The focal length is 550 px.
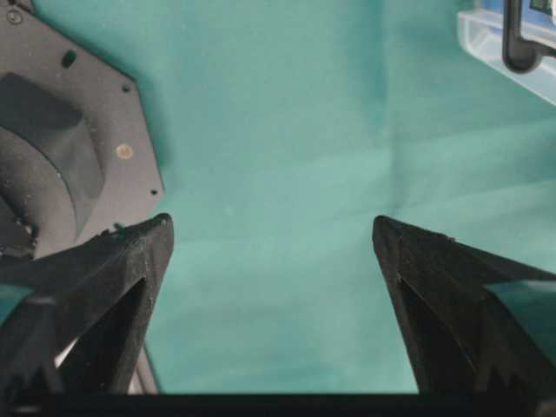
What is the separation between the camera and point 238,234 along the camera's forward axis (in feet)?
1.518

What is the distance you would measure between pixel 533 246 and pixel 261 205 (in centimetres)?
25.6

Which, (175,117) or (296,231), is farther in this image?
(296,231)

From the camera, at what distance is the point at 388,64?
41.0 cm

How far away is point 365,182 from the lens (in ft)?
1.488

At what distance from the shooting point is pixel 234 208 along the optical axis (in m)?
0.451

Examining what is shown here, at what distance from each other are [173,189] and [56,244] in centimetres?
11.3

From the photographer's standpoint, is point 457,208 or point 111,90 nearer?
point 111,90

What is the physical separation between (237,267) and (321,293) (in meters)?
0.082

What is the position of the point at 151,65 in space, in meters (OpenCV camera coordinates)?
(-0.083, -0.098, 0.391)

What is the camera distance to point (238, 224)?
459mm

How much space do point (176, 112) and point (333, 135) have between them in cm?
12.1

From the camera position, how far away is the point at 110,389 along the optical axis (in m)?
0.123

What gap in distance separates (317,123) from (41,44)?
0.202 meters

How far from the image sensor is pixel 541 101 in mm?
437

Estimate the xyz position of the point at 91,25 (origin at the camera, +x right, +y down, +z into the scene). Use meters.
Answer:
(-0.120, -0.121, 0.375)

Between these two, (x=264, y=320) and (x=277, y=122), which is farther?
(x=264, y=320)

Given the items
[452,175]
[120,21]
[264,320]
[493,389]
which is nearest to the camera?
[493,389]

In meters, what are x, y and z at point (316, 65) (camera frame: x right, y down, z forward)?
(0.035, -0.101, 0.404)

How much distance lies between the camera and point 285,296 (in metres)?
0.498

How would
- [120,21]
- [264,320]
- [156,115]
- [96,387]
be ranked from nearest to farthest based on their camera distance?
[96,387]
[120,21]
[156,115]
[264,320]

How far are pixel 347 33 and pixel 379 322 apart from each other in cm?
27.2

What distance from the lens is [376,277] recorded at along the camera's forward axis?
0.499 meters
